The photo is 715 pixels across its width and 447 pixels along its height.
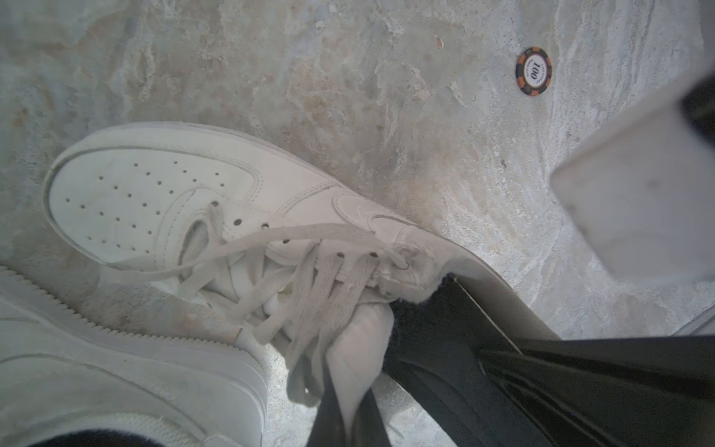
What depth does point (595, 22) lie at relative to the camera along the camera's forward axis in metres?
0.252

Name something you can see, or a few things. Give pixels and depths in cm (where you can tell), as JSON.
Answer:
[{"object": "table", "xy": [387, 96], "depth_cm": 20.5}, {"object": "tongue", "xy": [353, 348]}, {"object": "chip", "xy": [533, 70], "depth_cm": 23.9}]

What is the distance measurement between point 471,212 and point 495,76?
0.118m

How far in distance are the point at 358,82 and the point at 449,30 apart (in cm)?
9.5

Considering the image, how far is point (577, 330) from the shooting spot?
0.293m

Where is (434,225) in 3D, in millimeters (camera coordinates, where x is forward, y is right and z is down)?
(230, 80, -8)

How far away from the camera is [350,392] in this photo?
0.074 m

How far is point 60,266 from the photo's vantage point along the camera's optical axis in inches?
6.32

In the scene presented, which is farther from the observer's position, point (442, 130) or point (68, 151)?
point (442, 130)

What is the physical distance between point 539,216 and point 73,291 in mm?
395

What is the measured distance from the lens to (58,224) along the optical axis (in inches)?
5.60

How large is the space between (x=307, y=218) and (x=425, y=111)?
0.153m

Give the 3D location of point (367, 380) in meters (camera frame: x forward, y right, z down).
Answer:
(0.080, 0.007, 0.043)

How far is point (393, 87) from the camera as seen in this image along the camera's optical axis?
20.6cm

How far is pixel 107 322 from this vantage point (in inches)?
6.72

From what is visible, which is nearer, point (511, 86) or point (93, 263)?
point (93, 263)

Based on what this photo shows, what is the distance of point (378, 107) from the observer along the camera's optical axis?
0.670 feet

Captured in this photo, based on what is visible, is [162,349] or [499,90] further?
[499,90]
